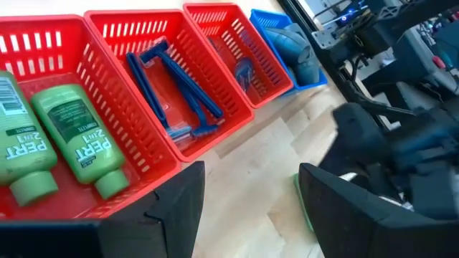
> Someone sharing the camera's viewpoint is told to glance toward the red basket at column 53, row 54. With 12 o'clock straight ahead, should they glance nearer 3 o'clock or 9 o'clock?
9 o'clock
> Does the left side of the frame lie nearer to the red basket at column 53, row 54 than the right side does?
yes
